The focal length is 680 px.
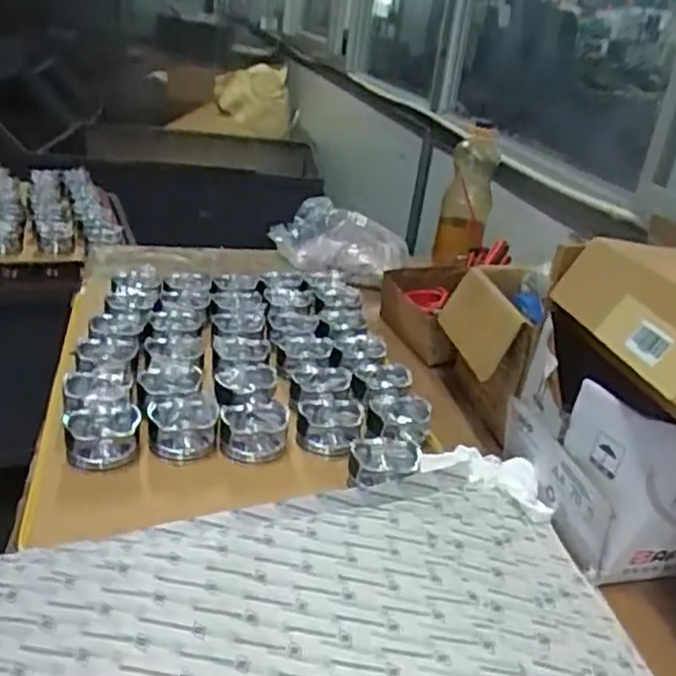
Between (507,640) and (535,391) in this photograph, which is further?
(535,391)

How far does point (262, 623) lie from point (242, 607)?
0.025 m

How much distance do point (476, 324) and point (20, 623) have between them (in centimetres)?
64.9

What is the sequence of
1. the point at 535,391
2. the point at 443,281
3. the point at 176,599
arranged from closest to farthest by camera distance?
the point at 176,599 < the point at 535,391 < the point at 443,281

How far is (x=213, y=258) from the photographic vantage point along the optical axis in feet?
5.127

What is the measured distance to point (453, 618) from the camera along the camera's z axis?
638mm

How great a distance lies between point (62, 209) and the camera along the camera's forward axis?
1.778 meters

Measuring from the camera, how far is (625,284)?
701 millimetres

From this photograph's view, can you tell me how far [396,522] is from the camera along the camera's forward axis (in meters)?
0.741

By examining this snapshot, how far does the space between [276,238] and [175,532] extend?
86.1 cm

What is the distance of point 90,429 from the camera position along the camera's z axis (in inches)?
31.33

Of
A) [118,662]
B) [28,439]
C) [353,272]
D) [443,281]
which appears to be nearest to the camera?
[118,662]

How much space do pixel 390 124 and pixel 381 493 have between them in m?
1.911

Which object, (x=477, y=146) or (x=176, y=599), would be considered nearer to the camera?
(x=176, y=599)

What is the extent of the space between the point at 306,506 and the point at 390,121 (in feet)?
6.380

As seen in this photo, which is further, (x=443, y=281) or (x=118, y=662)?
(x=443, y=281)

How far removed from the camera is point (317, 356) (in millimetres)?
1038

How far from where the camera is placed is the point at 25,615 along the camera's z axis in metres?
0.585

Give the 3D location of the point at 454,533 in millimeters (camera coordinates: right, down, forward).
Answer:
(127, 214, 743)

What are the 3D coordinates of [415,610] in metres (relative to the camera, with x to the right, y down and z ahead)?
(0.073, 0.257, 0.642)

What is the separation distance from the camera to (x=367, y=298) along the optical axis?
141.5cm

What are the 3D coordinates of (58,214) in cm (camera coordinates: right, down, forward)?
(-71.2, -31.4, 173.4)

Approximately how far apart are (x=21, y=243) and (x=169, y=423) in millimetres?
1036
